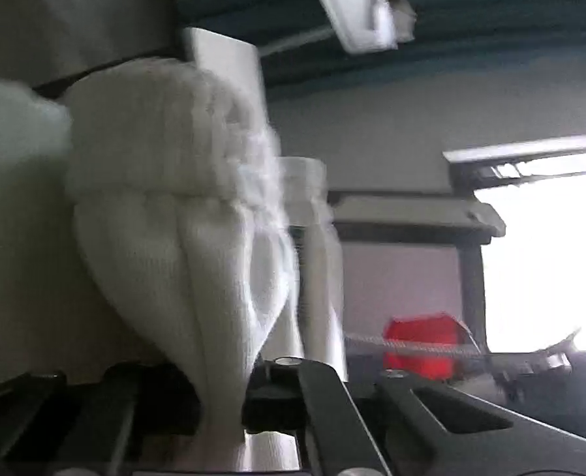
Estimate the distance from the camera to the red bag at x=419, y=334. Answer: 1.25 m or so.
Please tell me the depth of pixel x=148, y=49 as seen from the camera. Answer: It's 1.52 m away.
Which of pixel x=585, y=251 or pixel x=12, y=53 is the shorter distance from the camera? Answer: I'd say pixel x=12, y=53.
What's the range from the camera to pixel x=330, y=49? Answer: It's roughly 1.68 m from the lens.
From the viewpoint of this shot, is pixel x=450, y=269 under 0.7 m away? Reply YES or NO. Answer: NO
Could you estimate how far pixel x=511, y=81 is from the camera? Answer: About 1.59 m from the camera.
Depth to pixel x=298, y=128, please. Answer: It's roughly 1.79 m from the lens.
